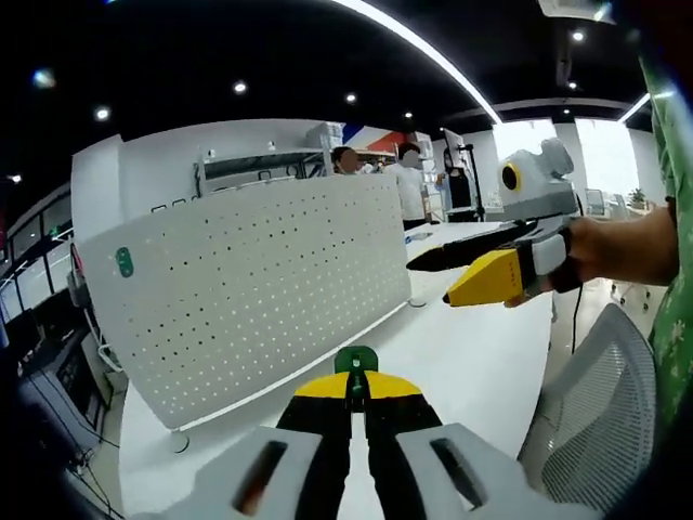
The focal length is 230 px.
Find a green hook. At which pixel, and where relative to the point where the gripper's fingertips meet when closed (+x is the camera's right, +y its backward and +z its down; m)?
(355, 359), offset (0.004, 0.002, 0.003)

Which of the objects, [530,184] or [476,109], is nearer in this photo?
[530,184]

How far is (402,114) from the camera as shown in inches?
153.99

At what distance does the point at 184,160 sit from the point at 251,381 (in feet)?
9.128

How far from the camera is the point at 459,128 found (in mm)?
4535

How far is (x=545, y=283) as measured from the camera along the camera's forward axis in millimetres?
101

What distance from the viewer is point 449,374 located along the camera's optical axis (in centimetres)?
34.9

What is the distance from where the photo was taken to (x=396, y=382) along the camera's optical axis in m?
0.089

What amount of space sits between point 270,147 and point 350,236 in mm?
2195

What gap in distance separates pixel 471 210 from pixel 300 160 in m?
2.249

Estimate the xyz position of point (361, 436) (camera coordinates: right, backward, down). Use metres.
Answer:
(0.012, -0.264, 0.247)

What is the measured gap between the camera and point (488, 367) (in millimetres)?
330

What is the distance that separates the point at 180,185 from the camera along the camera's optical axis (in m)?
1.956

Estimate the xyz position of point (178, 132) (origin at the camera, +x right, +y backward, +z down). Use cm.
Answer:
(-211.0, -180.0, -160.0)

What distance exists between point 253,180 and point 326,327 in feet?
8.930

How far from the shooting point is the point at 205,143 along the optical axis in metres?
2.076

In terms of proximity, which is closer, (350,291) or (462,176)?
(350,291)

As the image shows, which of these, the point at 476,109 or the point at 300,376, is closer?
the point at 300,376
